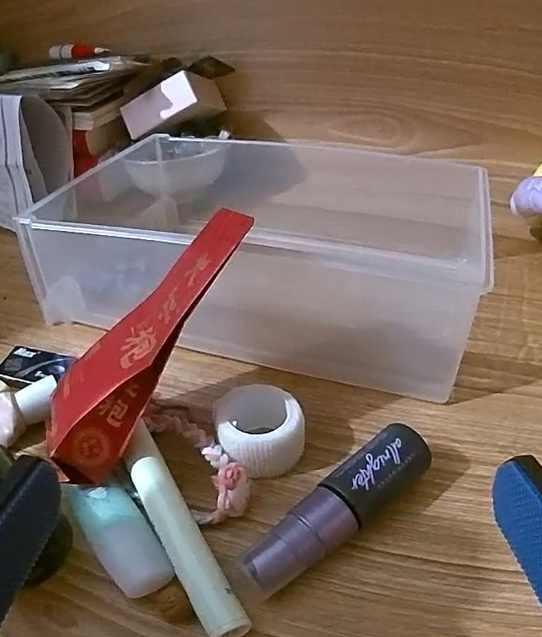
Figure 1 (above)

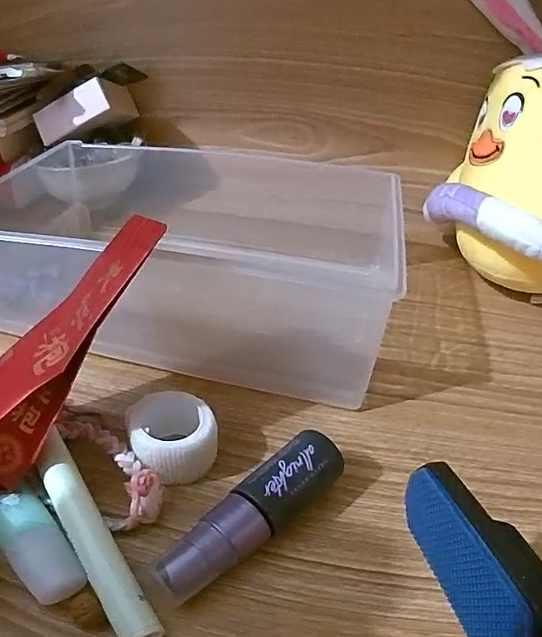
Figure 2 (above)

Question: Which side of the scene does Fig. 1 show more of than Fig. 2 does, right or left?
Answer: left

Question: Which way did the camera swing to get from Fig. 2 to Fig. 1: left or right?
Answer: left

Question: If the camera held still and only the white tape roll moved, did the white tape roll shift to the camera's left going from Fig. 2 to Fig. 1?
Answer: no

